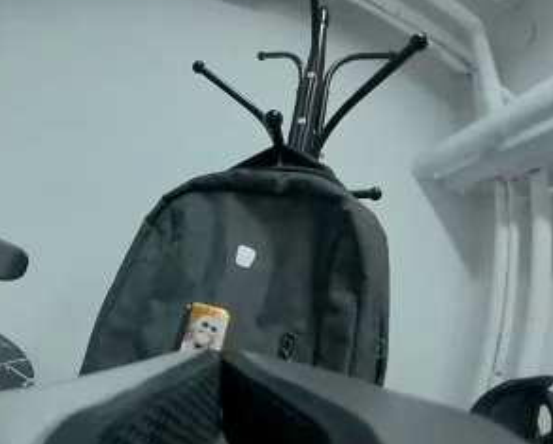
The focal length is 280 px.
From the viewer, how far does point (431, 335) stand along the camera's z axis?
1.352 metres

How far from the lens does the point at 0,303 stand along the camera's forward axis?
0.763 metres

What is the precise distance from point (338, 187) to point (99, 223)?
0.995m

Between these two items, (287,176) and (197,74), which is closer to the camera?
(287,176)

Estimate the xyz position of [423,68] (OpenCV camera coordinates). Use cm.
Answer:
(102.8, -100.7, 172.8)

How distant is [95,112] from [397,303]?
1.614 metres

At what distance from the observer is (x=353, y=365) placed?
0.198 metres

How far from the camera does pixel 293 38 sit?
142.3 centimetres

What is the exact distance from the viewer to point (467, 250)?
1559 mm

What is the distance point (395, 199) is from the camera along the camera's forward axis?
143.0cm

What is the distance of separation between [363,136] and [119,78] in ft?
4.002

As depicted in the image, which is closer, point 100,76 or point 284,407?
point 284,407

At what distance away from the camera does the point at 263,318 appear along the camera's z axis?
0.900ft

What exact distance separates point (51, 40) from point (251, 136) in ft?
3.730

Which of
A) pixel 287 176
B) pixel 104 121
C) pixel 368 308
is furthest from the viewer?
pixel 104 121

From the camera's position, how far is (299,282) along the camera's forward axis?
0.895ft

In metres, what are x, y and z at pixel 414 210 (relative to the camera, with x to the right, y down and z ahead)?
(0.723, -0.054, 1.461)

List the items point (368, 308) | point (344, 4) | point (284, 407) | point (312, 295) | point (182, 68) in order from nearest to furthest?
1. point (284, 407)
2. point (368, 308)
3. point (312, 295)
4. point (182, 68)
5. point (344, 4)

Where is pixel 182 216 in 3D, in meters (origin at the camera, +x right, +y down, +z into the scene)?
(-0.111, -0.006, 0.322)

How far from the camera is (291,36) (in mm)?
1422

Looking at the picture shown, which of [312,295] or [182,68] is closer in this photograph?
[312,295]

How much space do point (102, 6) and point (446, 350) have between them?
2.561 metres

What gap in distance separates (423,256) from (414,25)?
1.260 m
